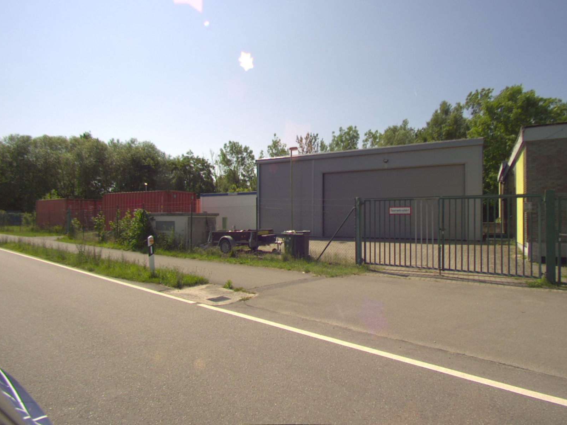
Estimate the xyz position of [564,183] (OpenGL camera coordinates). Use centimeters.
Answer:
(797, 80, -983)

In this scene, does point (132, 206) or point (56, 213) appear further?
point (56, 213)

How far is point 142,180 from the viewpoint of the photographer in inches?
2406

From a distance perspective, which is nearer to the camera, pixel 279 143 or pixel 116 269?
pixel 116 269

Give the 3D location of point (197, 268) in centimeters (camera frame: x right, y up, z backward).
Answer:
(-258, -165, -1065)

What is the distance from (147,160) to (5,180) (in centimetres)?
2419

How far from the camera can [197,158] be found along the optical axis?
66.5m

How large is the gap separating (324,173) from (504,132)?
2852cm

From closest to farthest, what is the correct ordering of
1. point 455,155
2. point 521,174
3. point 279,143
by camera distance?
point 521,174 < point 455,155 < point 279,143

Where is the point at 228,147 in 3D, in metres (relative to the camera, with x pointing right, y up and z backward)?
(-10.29, 11.99, -66.99)

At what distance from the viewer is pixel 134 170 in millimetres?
62133

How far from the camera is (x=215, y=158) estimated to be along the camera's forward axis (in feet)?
220

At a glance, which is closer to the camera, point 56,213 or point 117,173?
point 56,213

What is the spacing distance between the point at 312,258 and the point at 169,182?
184ft

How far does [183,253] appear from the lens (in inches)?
555

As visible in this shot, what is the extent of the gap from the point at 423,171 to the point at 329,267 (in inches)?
373

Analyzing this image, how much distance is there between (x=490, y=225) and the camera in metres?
7.94

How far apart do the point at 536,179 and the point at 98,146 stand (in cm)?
6887

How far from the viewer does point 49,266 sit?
1154 centimetres

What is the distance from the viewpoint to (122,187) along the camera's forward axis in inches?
2387

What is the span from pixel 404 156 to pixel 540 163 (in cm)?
718

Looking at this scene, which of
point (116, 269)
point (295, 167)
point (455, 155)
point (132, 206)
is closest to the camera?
point (116, 269)

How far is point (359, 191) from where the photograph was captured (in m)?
18.2
